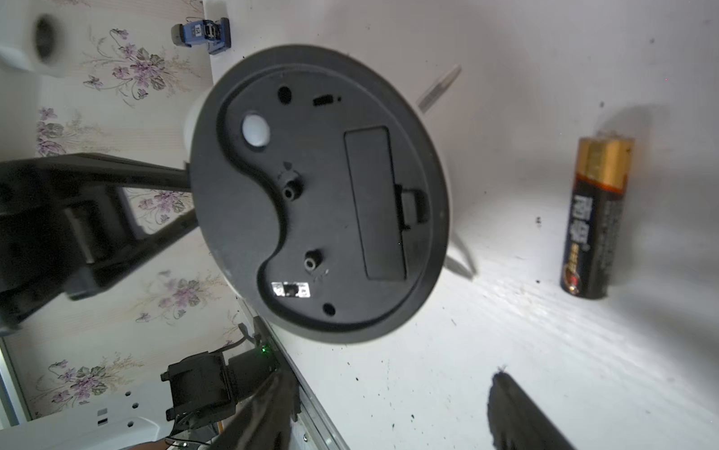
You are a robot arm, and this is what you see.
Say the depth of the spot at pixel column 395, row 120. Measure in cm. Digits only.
9.1
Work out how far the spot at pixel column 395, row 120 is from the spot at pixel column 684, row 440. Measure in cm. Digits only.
12.9
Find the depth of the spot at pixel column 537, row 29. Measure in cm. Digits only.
10.3
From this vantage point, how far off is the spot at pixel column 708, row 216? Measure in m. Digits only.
0.075
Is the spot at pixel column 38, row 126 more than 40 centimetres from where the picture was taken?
yes
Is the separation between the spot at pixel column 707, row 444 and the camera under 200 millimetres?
yes
